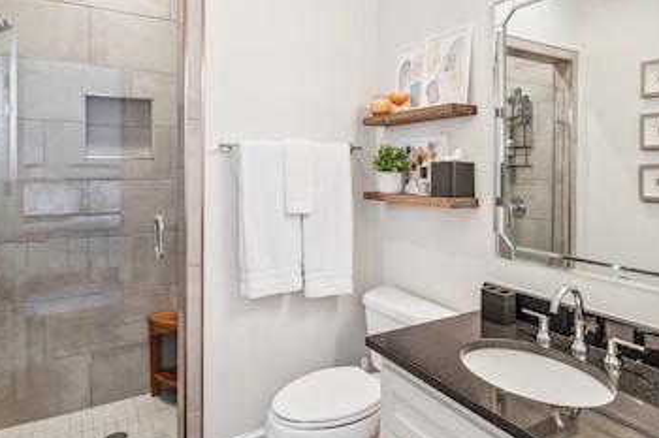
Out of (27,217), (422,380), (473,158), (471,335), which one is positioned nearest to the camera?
(422,380)

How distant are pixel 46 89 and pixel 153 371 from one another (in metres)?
1.59

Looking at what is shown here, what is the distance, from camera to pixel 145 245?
8.42ft

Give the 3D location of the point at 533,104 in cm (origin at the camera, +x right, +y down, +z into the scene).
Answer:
(71, -40, 147)

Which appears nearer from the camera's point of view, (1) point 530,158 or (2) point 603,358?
(2) point 603,358

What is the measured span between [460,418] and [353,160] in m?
1.37

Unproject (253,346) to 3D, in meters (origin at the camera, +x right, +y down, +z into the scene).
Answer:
(-0.32, 0.53, 2.03)

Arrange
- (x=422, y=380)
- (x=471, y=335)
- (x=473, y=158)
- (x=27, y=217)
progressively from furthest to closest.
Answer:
(x=27, y=217) > (x=473, y=158) > (x=471, y=335) > (x=422, y=380)

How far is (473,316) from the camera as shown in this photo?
62.7 inches

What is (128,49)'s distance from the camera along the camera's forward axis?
2398 millimetres

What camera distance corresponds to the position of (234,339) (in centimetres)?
198

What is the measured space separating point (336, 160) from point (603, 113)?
1.09m

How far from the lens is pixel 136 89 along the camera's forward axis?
2427mm

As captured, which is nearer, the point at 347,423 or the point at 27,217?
the point at 347,423

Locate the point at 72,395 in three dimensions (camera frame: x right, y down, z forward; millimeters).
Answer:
(-1315, 889, 2500)

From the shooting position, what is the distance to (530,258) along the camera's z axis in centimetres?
153

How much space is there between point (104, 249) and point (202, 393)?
3.47 ft

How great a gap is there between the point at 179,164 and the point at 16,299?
121 cm

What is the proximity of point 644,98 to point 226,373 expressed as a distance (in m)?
1.80

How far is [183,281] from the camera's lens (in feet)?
6.15

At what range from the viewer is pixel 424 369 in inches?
46.4

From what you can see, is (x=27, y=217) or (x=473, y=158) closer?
(x=473, y=158)

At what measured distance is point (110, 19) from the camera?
2346 mm
